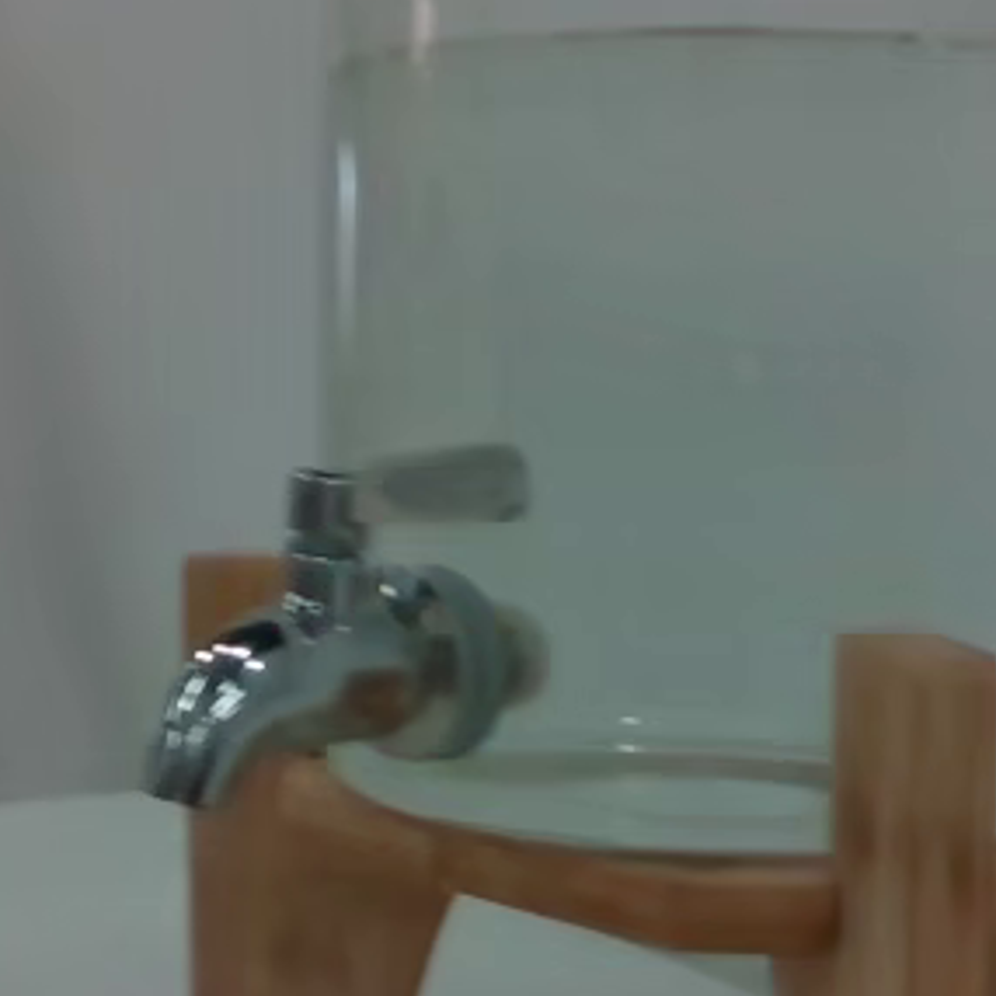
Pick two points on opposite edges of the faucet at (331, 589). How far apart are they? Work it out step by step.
Physical span ≈ 4.3 cm
Opposite edges: (316, 472), (351, 738)
Span in the image = √((351 - 316)² + (738 - 472)²) = 268 px
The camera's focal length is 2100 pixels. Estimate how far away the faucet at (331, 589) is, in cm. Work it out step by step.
Distance = focal length · physical span / span in the image = 2100 · 4.3 / 268 = 33.7 cm
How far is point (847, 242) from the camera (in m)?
0.326
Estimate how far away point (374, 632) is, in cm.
34.6
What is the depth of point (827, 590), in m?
0.338
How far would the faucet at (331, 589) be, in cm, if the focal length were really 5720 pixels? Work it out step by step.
Distance = focal length · physical span / span in the image = 5720 · 4.3 / 268 = 91.8 cm
